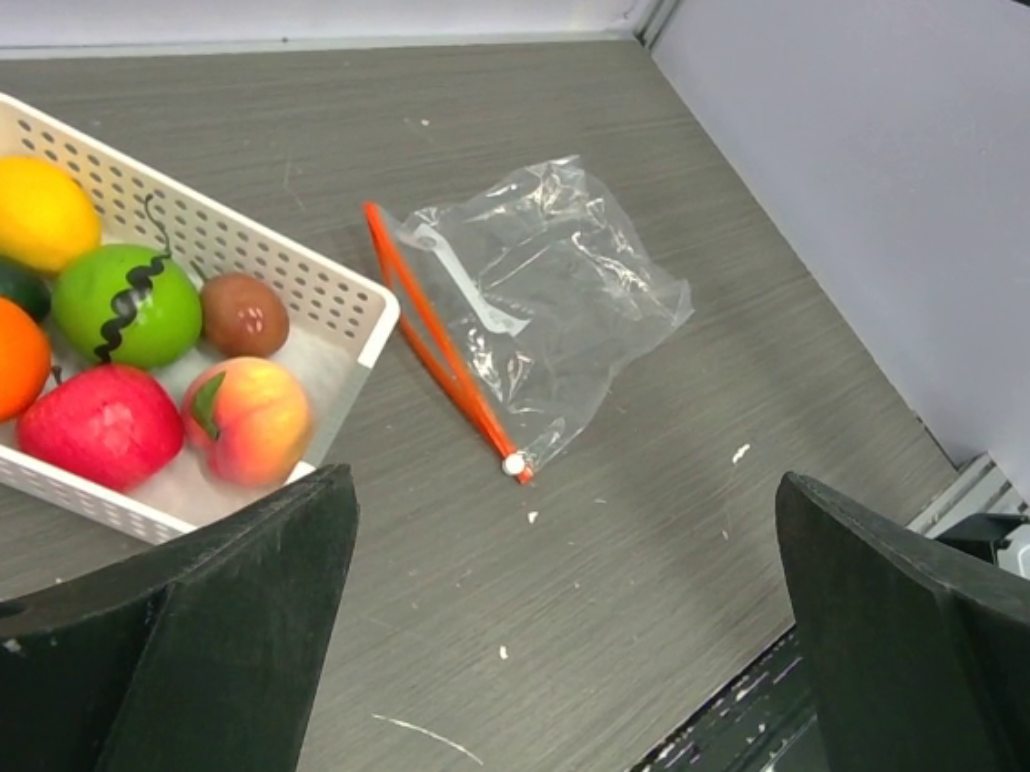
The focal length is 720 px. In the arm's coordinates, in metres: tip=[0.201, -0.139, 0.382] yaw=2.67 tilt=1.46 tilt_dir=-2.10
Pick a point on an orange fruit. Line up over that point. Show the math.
Orange fruit: at (19, 339)
Going straight down, the gripper lands at: (321, 717)
Error right in the image ≈ -0.204 m
Error up in the image ≈ 0.169 m
Image right, in the arm's axes = (cos(yaw), sin(yaw)) = (cos(2.67), sin(2.67)) = (-0.891, 0.454)
Image up, in the arm's axes = (-sin(yaw), cos(yaw)) = (-0.454, -0.891)
Move = error right × image right + error up × image up = -0.204 × (-0.891, 0.454) + 0.169 × (-0.454, -0.891) = (0.105, -0.243) m
Goal = tip + move = (0.201, -0.139) + (0.105, -0.243) = (0.306, -0.382) m
Distance to move = √(0.105² + (-0.243)²) = 0.265 m
Lined up before moving (within 0.02 m)? 0.265 ≥ 0.02, so no
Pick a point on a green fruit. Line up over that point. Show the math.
Green fruit: at (128, 308)
Going straight down, the gripper lands at: (321, 717)
Error right in the image ≈ -0.161 m
Error up in the image ≈ 0.203 m
Image right, in the arm's axes = (cos(yaw), sin(yaw)) = (cos(2.67), sin(2.67)) = (-0.891, 0.454)
Image up, in the arm's axes = (-sin(yaw), cos(yaw)) = (-0.454, -0.891)
Move = error right × image right + error up × image up = -0.161 × (-0.891, 0.454) + 0.203 × (-0.454, -0.891) = (0.051, -0.254) m
Goal = tip + move = (0.201, -0.139) + (0.051, -0.254) = (0.252, -0.393) m
Distance to move = √(0.051² + (-0.254)²) = 0.259 m
Lined up before moving (within 0.02 m)? 0.259 ≥ 0.02, so no
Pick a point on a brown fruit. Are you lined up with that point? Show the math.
Brown fruit: at (244, 314)
Going straight down, the gripper lands at: (321, 717)
Error right in the image ≈ -0.102 m
Error up in the image ≈ 0.239 m
Image right, in the arm's axes = (cos(yaw), sin(yaw)) = (cos(2.67), sin(2.67)) = (-0.891, 0.454)
Image up, in the arm's axes = (-sin(yaw), cos(yaw)) = (-0.454, -0.891)
Move = error right × image right + error up × image up = -0.102 × (-0.891, 0.454) + 0.239 × (-0.454, -0.891) = (-0.018, -0.259) m
Goal = tip + move = (0.201, -0.139) + (-0.018, -0.259) = (0.183, -0.398) m
Distance to move = √((-0.018)² + (-0.259)²) = 0.260 m
Lined up (within 0.02 m)? 0.260 ≥ 0.02, so no
